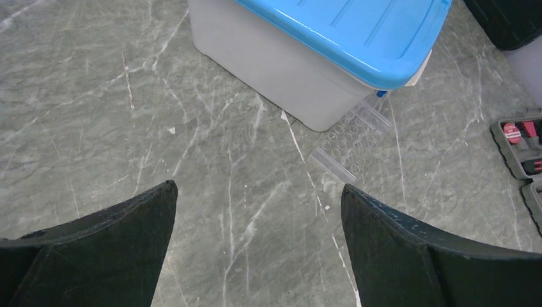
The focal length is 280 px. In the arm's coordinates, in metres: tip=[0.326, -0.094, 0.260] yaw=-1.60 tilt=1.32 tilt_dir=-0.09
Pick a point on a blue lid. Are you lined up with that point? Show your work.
Blue lid: pixel (375, 35)
Spot straight below the gripper: (225, 241)
Gap right in the picture ≈ 0.138 m
Gap up in the picture ≈ 0.206 m
Picture right, in the arm's axes = (cos(yaw), sin(yaw)) = (cos(-1.60), sin(-1.60)) = (-0.029, -1.000)
Picture up, in the arm's axes = (-sin(yaw), cos(yaw)) = (1.000, -0.029)
Move = gap right × picture right + gap up × picture up = 0.138 × (-0.029, -1.000) + 0.206 × (1.000, -0.029) = (0.202, -0.144) m
Target = tip + move = (0.326, -0.094) + (0.202, -0.144) = (0.528, -0.238) m
Distance to move = √(0.202² + (-0.144)²) = 0.248 m
Lined up (within 0.02 m)? 0.248 ≥ 0.02, so no
